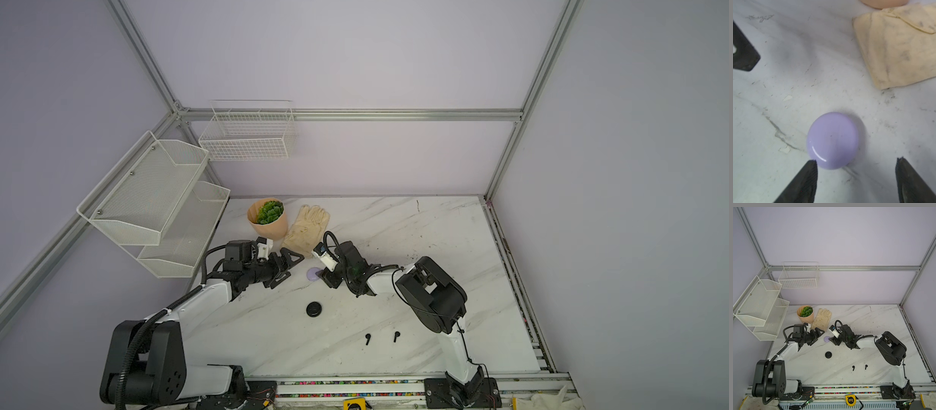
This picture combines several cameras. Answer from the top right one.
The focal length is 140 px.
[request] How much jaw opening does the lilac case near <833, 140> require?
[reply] 49 millimetres
